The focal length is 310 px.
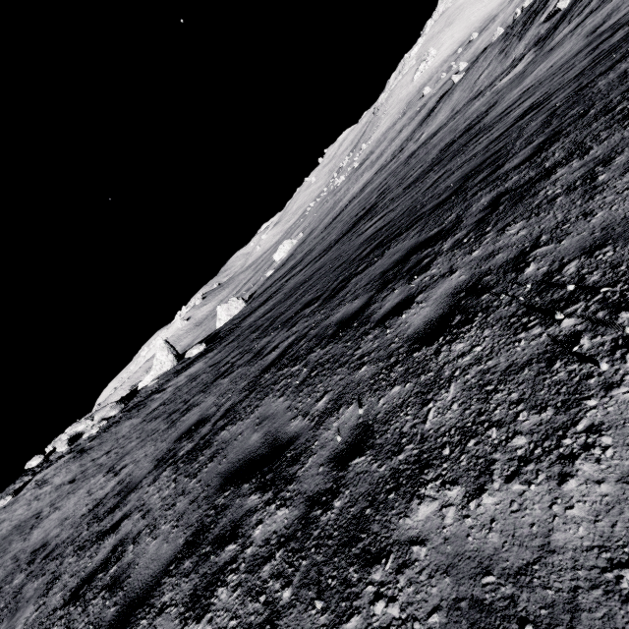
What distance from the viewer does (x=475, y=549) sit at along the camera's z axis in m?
1.34

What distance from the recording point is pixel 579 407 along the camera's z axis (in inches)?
58.9

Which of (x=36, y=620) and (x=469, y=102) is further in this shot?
(x=469, y=102)

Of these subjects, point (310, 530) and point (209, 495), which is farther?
point (209, 495)

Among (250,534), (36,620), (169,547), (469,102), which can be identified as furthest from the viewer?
(469,102)

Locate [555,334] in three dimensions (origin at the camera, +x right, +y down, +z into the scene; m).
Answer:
(1.48, 0.12, 1.93)

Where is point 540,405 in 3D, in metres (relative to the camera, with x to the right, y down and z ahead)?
(1.18, 0.47, 1.64)

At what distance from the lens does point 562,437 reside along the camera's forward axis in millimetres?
1443

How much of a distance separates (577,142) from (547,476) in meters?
4.66

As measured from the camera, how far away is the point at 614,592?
3.24 feet

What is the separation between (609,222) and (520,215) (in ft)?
4.17

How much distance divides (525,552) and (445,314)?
2103 millimetres

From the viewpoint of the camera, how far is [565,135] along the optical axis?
471 centimetres

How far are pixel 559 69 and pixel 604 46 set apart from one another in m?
2.54

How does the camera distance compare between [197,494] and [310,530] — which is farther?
[197,494]

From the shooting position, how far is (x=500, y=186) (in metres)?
4.93

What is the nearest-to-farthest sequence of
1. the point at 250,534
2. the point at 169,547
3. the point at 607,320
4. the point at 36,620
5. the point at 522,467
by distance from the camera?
the point at 522,467 < the point at 607,320 < the point at 250,534 < the point at 169,547 < the point at 36,620

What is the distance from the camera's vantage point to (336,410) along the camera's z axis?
309 cm

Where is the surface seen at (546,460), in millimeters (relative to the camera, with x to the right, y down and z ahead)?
(1047, 657, 1416)

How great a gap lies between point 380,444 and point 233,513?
1.69 m

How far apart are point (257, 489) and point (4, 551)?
1265 cm

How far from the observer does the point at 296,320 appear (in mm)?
8148

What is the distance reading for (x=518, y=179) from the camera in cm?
459
